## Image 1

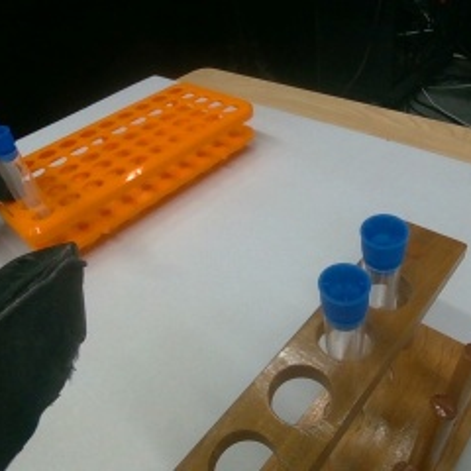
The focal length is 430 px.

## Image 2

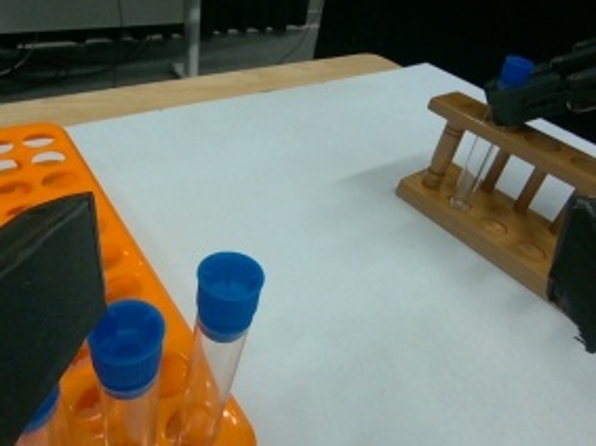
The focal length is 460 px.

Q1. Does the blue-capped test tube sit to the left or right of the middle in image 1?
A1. right

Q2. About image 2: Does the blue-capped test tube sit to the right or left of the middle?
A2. left

